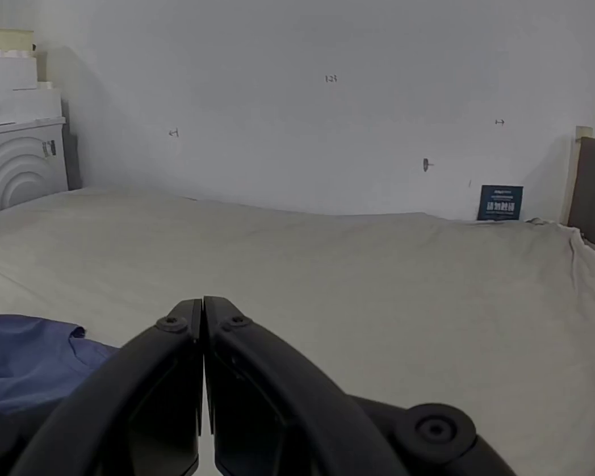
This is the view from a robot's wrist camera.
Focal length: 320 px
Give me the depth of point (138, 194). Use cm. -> 120.3 cm
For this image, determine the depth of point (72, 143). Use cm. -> 134.2 cm
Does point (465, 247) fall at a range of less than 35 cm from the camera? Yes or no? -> no
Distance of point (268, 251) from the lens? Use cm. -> 81.8 cm
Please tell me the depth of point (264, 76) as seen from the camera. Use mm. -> 1043 mm
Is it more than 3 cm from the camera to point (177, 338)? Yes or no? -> yes
